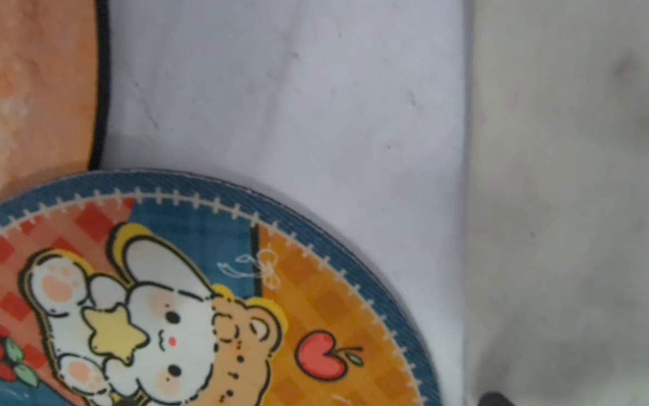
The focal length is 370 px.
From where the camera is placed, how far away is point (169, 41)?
0.093 m

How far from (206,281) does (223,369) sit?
30mm

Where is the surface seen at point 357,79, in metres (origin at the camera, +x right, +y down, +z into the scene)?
(0.008, -0.027, 0.089)

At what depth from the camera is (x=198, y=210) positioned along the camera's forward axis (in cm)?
10.2

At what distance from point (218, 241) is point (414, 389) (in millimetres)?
70

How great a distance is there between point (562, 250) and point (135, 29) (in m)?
0.117

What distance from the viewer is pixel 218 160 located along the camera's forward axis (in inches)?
4.00

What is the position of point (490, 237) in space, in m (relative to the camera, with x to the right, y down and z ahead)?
(0.040, 0.008, 0.092)

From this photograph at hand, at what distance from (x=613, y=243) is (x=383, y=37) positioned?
0.223 feet

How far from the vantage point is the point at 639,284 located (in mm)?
90

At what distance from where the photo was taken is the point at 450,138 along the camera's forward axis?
89 mm

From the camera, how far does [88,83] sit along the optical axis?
0.309ft

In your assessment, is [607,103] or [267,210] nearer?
[607,103]

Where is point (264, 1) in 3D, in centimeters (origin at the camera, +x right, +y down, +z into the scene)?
(-1.4, -4.4, 8.7)

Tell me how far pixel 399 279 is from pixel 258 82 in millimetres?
62

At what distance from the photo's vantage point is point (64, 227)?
4.23 inches

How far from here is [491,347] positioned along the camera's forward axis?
0.334 ft

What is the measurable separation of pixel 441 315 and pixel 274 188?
0.185 ft

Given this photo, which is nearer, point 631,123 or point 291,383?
point 631,123

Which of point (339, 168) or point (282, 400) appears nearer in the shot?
point (339, 168)

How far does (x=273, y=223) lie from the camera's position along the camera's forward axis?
101 millimetres
